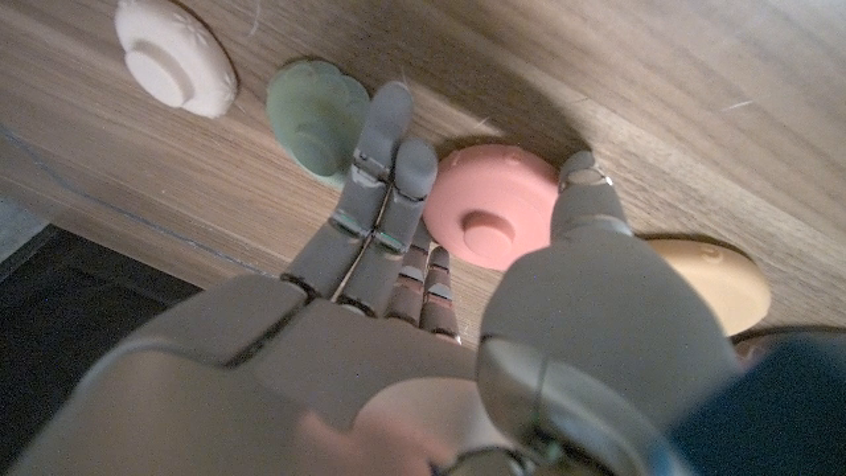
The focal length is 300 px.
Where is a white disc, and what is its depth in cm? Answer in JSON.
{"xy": [173, 56], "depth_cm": 13.5}
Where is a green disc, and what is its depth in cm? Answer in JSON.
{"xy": [315, 122], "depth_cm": 13.9}
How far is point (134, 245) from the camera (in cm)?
48.4
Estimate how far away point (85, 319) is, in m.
0.524
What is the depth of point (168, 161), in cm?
24.9
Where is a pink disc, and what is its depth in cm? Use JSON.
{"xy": [492, 205], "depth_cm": 13.4}
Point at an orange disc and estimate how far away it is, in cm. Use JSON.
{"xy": [721, 286], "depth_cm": 14.4}
